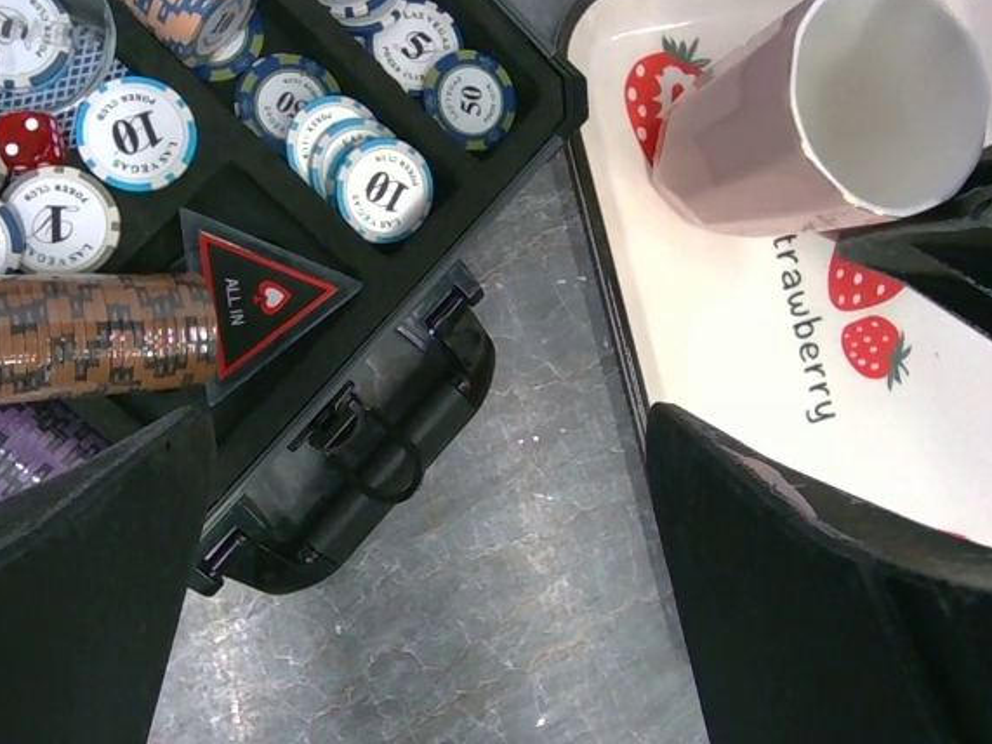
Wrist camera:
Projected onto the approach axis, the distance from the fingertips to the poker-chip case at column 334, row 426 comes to 7.0 cm.
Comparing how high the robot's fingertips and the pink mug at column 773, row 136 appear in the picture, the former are lower.
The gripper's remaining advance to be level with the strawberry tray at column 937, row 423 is 12.8 cm.
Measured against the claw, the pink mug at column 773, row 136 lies right.
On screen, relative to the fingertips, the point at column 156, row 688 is lower.
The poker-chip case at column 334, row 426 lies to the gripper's left.
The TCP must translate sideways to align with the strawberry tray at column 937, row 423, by 26.6 cm to the right.
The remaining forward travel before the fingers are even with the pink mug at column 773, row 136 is 13.2 cm.
